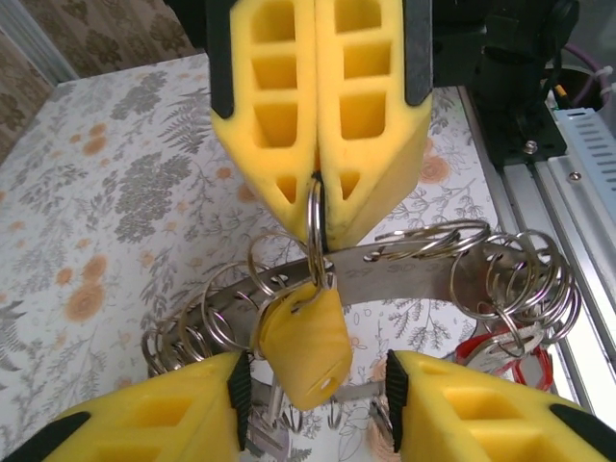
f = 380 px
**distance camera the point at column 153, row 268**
41.1 centimeters

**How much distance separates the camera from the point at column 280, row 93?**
8.4 centimeters

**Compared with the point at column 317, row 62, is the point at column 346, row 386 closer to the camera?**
No

